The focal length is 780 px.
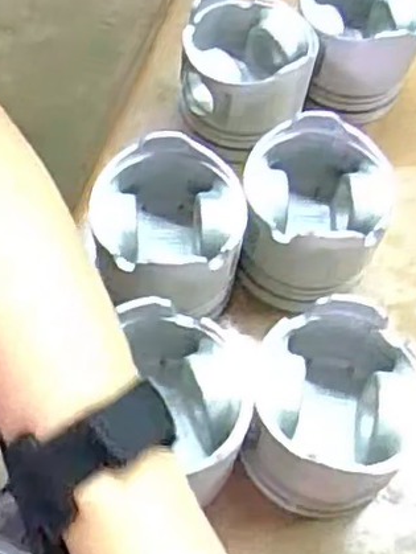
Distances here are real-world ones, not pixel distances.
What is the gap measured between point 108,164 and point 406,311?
21.7 cm

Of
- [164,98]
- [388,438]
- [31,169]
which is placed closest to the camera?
[31,169]

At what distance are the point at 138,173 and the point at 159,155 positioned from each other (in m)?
0.020

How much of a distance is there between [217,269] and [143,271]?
0.139ft

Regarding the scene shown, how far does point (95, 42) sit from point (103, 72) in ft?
0.319

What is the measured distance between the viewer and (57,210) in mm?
307

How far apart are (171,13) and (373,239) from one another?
302 mm

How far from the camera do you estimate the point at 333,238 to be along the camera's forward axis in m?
0.437

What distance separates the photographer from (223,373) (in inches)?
15.93

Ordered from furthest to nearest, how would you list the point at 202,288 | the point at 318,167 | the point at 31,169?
the point at 318,167, the point at 202,288, the point at 31,169

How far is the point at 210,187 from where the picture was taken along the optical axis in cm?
47.2

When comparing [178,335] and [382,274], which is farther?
[382,274]

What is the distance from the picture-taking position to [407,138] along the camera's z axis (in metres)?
0.606

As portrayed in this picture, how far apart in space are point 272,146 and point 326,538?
22.9cm

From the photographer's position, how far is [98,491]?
26.6cm

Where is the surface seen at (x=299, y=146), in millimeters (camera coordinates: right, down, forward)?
(57, -83, 493)

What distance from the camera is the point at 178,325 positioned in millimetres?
421

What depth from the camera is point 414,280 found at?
53.3 cm

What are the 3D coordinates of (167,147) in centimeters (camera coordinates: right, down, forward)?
(-2.5, -7.9, 46.8)

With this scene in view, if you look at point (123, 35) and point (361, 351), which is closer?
point (361, 351)

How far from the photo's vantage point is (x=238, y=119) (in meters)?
0.533

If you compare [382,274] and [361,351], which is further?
[382,274]

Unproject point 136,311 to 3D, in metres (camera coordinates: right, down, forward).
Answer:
(-0.038, 0.018, 0.409)
